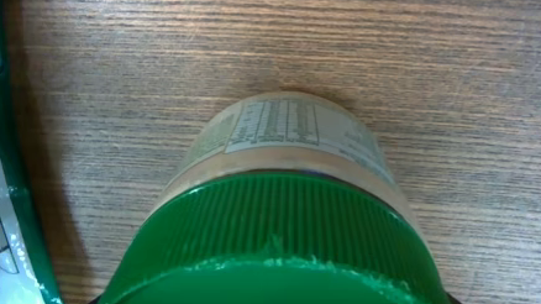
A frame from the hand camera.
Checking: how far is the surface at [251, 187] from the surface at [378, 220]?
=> Approximately 24 millimeters.
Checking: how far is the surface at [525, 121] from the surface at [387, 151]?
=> Approximately 44 millimeters.
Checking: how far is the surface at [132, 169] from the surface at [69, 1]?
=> Approximately 58 millimeters.
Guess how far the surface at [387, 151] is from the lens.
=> Approximately 133 millimeters.
